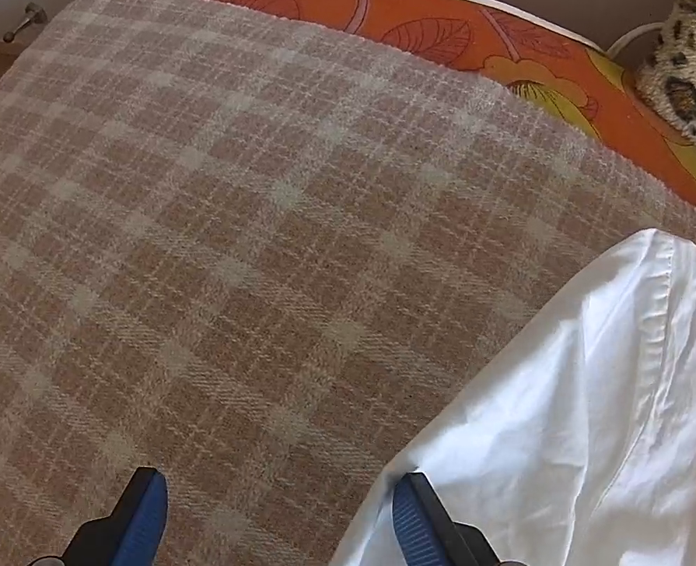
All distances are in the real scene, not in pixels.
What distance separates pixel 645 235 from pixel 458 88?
10.7 cm

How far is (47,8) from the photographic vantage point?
590 mm

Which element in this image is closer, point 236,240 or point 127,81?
point 236,240

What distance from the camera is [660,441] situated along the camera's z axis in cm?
14.8

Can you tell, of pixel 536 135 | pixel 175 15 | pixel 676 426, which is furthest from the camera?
pixel 175 15

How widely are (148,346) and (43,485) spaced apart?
0.227 feet

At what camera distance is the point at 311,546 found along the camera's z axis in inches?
5.39

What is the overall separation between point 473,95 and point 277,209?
0.110 m

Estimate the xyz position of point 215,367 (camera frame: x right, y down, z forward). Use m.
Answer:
(-0.046, 0.029, 0.160)

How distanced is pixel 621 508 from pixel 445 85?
0.635ft

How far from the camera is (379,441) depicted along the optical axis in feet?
0.496

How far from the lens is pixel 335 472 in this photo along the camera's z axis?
0.481 ft

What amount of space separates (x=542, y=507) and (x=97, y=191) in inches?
8.55

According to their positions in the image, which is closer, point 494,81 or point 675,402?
point 675,402

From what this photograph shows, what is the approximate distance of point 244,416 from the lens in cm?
15.4

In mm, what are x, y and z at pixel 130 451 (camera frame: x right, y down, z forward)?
(-76, 58, 147)

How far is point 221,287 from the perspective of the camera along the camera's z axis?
17.3 centimetres

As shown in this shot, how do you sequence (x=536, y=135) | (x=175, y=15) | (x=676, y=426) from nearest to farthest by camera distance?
1. (x=676, y=426)
2. (x=536, y=135)
3. (x=175, y=15)

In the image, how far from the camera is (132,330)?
6.51 inches

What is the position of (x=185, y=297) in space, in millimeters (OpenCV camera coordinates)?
(-60, 4, 171)

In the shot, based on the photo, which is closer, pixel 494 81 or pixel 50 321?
pixel 50 321

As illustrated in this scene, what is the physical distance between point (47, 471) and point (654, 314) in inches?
9.68

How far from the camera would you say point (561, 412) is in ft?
0.473
